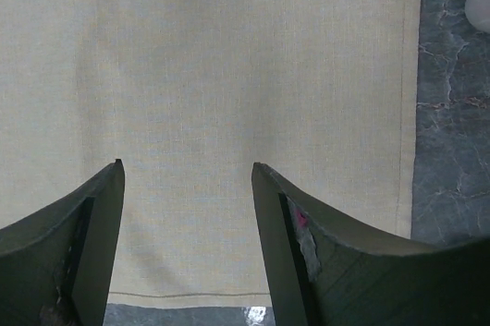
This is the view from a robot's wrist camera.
Along the approach vector, what's the offset from the TCP to the cloth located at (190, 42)? -> Close to 136 millimeters.
